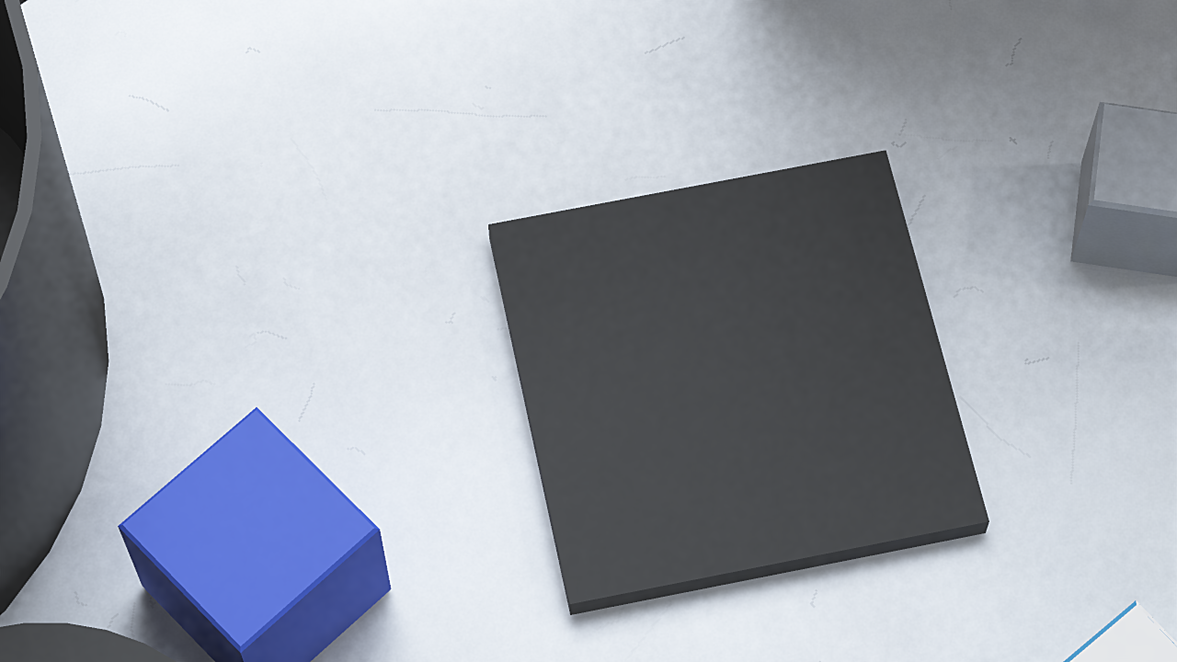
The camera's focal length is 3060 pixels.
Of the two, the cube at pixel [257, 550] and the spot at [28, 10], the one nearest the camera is the cube at pixel [257, 550].
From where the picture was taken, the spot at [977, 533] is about 0.72 m away.
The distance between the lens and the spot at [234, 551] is 0.68 m.
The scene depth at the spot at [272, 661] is 0.69 m.
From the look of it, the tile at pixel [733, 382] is 0.73 m from the camera.
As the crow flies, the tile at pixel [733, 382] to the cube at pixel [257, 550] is 0.12 m.
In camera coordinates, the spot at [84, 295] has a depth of 0.70 m.
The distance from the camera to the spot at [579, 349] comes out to 0.73 m.
